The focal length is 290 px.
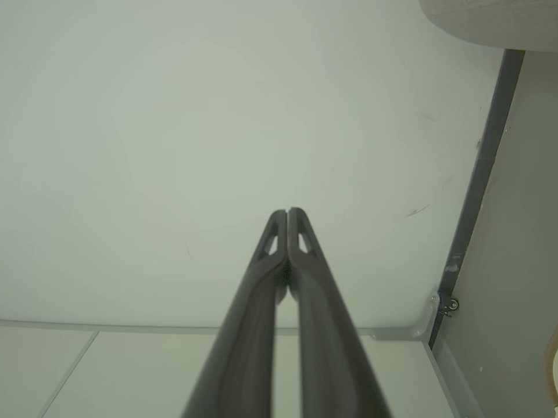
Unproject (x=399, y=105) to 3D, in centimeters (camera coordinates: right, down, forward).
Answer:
(27.9, -24.1, 67.4)

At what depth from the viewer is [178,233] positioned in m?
0.85

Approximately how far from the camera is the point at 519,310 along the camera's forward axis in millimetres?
660

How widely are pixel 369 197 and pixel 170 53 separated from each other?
0.60m

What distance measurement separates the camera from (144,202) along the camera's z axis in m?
0.80

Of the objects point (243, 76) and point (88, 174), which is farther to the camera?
point (88, 174)

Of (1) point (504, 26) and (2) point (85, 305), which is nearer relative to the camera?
(1) point (504, 26)

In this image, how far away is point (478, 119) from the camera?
68.7cm

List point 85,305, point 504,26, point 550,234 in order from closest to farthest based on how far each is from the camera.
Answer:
point 504,26
point 550,234
point 85,305

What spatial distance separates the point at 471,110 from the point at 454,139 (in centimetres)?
7.3

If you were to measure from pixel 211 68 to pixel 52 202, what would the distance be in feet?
1.97

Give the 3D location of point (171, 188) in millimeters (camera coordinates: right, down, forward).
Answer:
(-294, -56, 780)

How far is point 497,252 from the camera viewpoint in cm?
73.2

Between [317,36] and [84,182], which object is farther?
[84,182]

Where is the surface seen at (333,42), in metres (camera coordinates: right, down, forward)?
(0.116, -0.354, 0.612)

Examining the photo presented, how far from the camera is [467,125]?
27.38 inches

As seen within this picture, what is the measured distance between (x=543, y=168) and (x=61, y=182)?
3.775 ft

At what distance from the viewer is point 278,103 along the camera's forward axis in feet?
2.21

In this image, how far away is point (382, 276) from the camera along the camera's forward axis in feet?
3.03

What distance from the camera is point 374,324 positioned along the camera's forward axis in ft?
3.38

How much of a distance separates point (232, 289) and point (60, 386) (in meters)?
0.58

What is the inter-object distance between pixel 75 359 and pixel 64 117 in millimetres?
760

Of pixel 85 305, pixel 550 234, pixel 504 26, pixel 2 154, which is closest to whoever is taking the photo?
pixel 504 26
